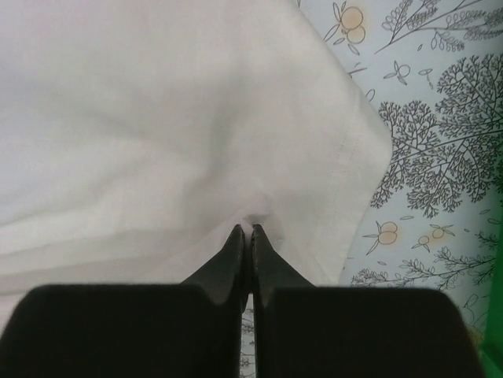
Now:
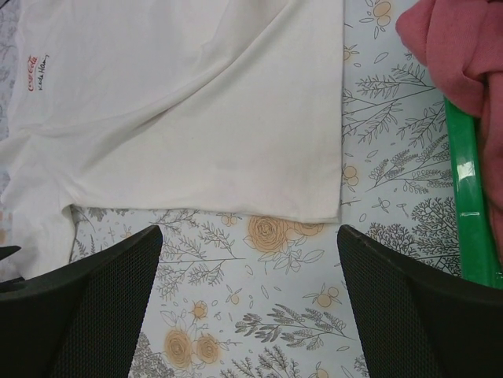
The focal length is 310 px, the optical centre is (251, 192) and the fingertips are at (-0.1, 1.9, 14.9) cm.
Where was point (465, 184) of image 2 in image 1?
out of view
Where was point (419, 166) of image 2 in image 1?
[458, 5]
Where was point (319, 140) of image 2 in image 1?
out of view
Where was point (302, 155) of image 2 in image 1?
out of view
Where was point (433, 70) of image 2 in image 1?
out of view
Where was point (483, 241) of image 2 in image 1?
out of view
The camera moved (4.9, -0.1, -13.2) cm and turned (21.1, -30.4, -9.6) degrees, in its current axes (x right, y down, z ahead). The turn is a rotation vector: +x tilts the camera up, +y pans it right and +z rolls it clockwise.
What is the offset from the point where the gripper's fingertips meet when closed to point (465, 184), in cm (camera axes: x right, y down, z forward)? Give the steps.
Same point in image 1: out of view, so can't triangulate
Depth by eye: about 15.4 cm
Right of the camera: about 10.8 cm
Down from the camera: about -0.4 cm
Offset = (right, down, depth) - fingertips = (10.8, -0.4, 15.4) - (-0.1, 1.9, 14.9) = (10.9, -2.3, 0.5) cm
Between the fingers? no
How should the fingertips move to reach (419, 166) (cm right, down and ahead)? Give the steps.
Same point in image 1: (458, 5)
Lens distortion: small
Corrected for the turn = (458, 5) rotated by (-21.1, 30.4, 9.6) degrees = (831, 128)
Disparity in x = 831 - 419 = 412 px
Pixels from centre = 831 - 251 = 580 px
Depth = (focal length * move right - pixels from centre * move ahead) / disparity = (310 * 4.9 - 580 * (-13.2)) / 412 = (1519 - (-7656)) / 412 = 9175 / 412 = 22.3 cm
Right of the camera = (x - centre x) * depth / focal length = (419 - 251) * 22.3 / 310 = 12.1 cm
Down from the camera = (y - centre y) * depth / focal length = (166 - 192) * 22.3 / 310 = -1.9 cm
Offset = (right, down, depth) - fingertips = (12.1, -1.9, 22.3) - (-0.1, 1.9, 14.9) = (12.2, -3.8, 7.4) cm
Between the fingers? no
